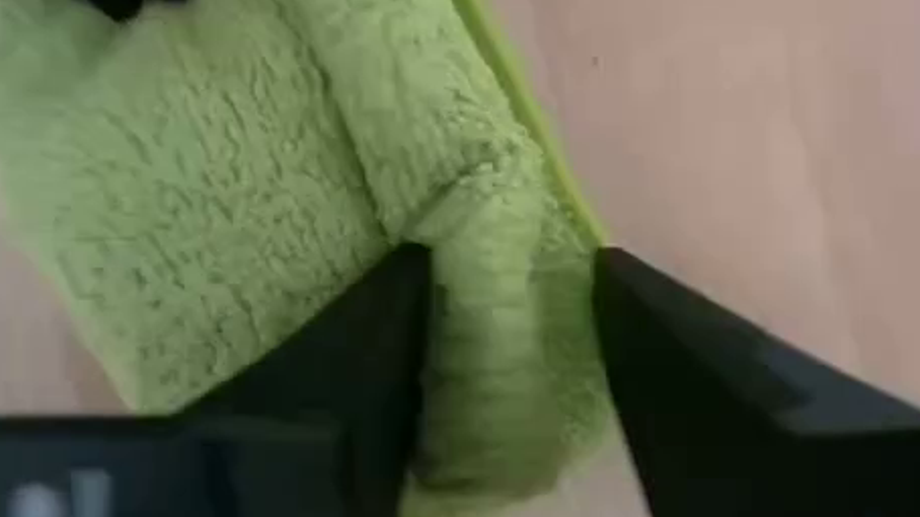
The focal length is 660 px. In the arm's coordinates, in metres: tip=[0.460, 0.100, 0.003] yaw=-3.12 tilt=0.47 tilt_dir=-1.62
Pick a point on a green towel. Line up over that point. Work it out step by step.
Green towel: at (282, 128)
Going straight down, the gripper lands at: (527, 276)
Offset right in the image ~ -0.040 m
Offset up in the image ~ 0.024 m
Image right, in the arm's axes = (cos(yaw), sin(yaw)) = (cos(-3.12), sin(-3.12)) = (-1.000, -0.022)
Image up, in the arm's axes = (-sin(yaw), cos(yaw)) = (0.022, -1.000)
Move = offset right * image right + offset up * image up = -0.040 * (-1.000, -0.022) + 0.024 * (0.022, -1.000) = (0.041, -0.023) m
Target = tip + move = (0.460, 0.100) + (0.041, -0.023) = (0.501, 0.077) m
Length of the move = sqrt(0.041**2 + (-0.023)**2) = 0.047 m
Already lined up (within 0.02 m)? 0.047 >= 0.02, so no
